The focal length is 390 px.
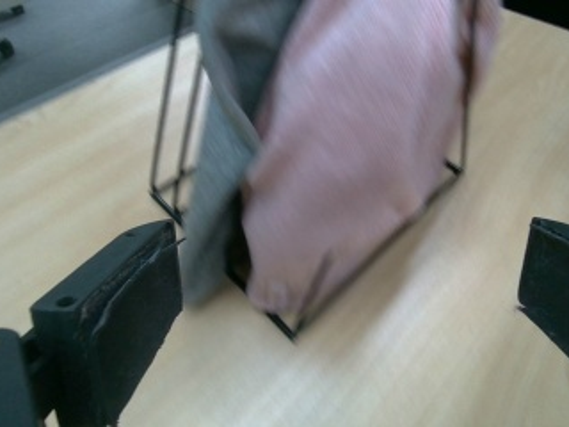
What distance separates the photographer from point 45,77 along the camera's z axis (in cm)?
142.6

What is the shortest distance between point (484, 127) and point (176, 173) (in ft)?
0.89

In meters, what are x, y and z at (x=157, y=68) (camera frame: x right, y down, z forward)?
(-0.132, -0.151, 0.411)

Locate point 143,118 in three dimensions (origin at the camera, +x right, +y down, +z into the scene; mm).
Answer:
(-129, -87, 362)

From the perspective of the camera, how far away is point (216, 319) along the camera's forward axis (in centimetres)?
24.2

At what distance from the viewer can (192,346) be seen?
0.765ft

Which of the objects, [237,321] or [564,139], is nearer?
[237,321]

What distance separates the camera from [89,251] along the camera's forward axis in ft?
0.91

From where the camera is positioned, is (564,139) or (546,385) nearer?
(546,385)

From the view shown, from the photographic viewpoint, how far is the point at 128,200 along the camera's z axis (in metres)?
0.30

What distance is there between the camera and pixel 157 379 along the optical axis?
0.22 metres

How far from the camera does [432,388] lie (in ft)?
0.69

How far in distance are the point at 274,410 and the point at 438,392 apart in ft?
0.30

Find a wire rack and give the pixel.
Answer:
(176, 180)

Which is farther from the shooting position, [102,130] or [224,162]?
[102,130]

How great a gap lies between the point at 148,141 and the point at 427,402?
0.958ft

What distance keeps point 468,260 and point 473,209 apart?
4.7cm

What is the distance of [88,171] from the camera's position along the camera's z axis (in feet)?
1.06
